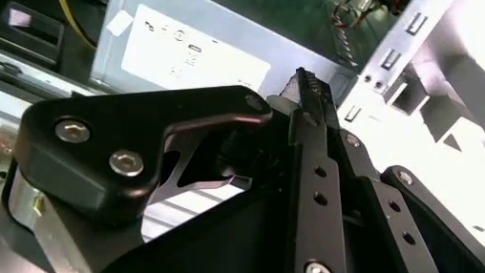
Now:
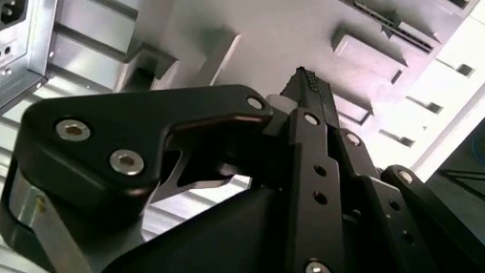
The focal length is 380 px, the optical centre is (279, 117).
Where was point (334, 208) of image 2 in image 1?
on the gripper
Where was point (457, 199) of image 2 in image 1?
out of view
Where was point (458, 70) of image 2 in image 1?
out of view
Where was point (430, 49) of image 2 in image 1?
out of view
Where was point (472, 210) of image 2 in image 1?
out of view
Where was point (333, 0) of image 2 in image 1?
out of view
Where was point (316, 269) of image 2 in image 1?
on the gripper
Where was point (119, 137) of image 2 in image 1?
on the gripper
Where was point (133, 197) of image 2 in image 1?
on the gripper
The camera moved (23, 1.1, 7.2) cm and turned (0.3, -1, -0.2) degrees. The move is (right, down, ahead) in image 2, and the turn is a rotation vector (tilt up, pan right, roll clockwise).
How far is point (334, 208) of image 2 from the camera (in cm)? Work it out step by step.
In image 1: it moves with the camera, so can't triangulate
Depth by eye ≈ 8.5 cm
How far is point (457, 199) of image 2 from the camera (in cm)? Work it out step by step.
In image 1: out of view, so can't triangulate
Depth by eye ≈ 143.7 cm
